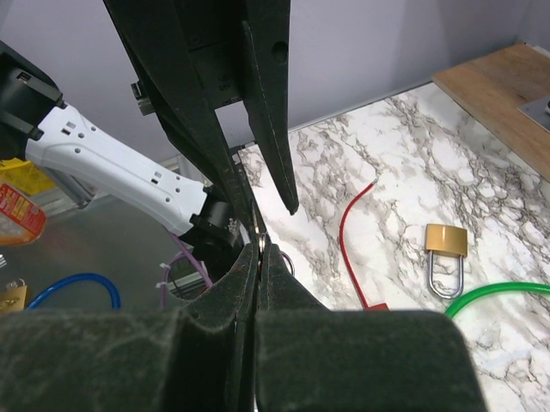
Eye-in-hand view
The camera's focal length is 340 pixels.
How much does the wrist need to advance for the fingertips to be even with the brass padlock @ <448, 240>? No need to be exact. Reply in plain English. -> Along where the gripper points, the separation between its tips and the brass padlock @ <448, 240> is 8 inches.
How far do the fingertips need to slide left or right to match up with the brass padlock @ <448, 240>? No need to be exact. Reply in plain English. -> The left/right displacement of the brass padlock @ <448, 240> relative to the tool tip is 10 inches to the right.
